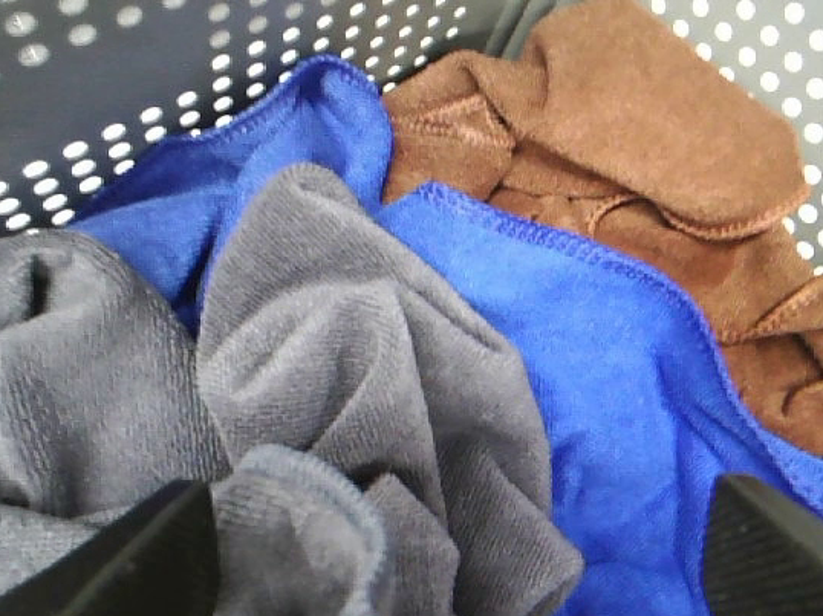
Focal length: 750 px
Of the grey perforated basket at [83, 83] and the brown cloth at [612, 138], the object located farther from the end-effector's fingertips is the brown cloth.
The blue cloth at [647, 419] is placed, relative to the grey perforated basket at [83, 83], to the right in this shot.
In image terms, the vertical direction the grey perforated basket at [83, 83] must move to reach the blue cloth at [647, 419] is down.
